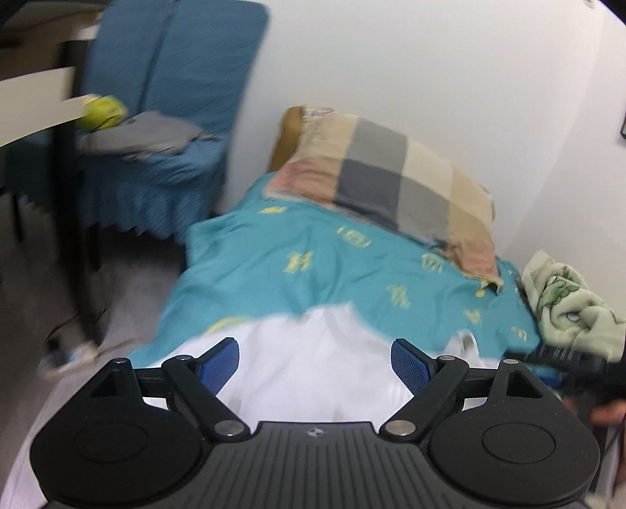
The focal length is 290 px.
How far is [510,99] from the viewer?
0.78 metres

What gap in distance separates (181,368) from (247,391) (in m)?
0.13

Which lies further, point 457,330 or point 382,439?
point 457,330

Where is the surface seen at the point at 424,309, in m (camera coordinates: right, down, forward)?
(0.159, 0.052, 0.404)

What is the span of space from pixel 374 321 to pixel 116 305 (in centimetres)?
69.7

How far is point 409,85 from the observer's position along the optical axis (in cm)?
80.7

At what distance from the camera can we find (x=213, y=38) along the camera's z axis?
685 millimetres

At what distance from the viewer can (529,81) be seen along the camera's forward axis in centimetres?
71.7

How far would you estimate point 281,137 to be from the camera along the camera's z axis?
838 mm

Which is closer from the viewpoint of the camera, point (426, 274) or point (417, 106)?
point (426, 274)

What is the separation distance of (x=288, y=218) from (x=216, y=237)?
12.2cm

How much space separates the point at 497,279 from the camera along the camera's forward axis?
1.972 feet

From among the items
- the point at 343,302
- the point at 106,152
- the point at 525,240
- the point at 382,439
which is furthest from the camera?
the point at 525,240

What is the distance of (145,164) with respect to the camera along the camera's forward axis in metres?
0.55

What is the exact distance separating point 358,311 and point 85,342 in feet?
2.12

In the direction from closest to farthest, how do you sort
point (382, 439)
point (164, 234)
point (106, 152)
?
point (382, 439) < point (106, 152) < point (164, 234)

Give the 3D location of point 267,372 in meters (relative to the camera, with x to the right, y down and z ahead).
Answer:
(-0.038, 0.077, 0.217)

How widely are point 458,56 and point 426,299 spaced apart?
0.92 metres

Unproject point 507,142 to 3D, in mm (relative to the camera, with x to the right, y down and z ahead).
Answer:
(750, -514, 873)

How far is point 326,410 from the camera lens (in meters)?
0.20

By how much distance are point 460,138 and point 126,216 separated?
110.9cm

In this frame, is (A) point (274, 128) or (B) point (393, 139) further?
(A) point (274, 128)

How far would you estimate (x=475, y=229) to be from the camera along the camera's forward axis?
70.4 centimetres
